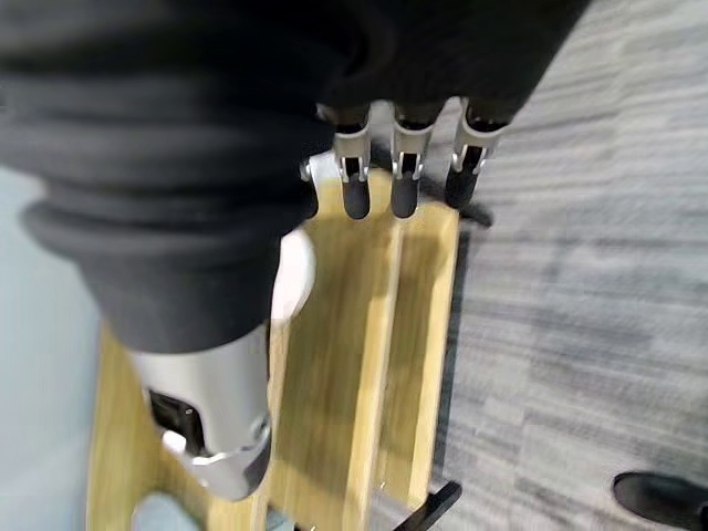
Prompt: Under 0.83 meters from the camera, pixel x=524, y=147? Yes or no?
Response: Yes.

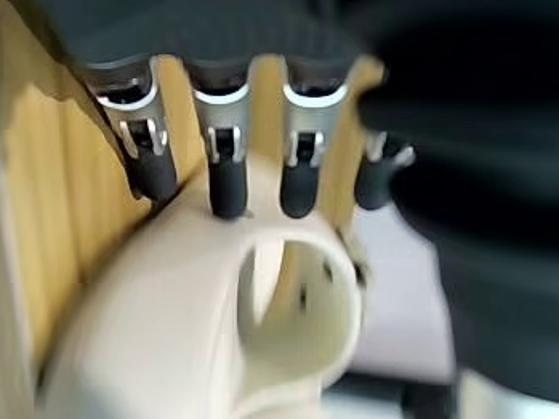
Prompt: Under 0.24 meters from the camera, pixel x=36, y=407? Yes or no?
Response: Yes.

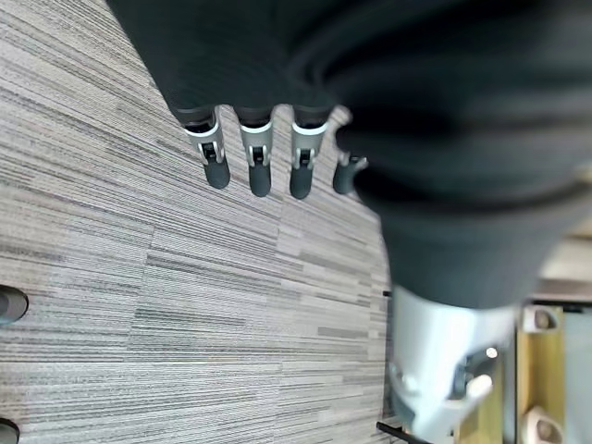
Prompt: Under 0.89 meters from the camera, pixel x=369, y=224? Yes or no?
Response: No.

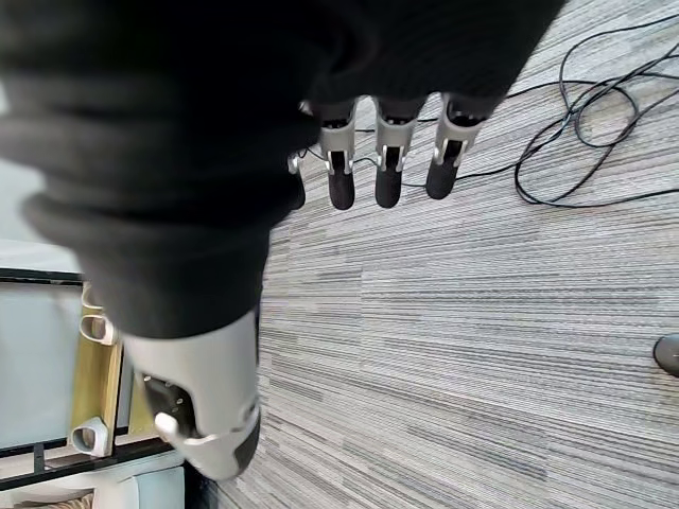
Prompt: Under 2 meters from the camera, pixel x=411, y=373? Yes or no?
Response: Yes.

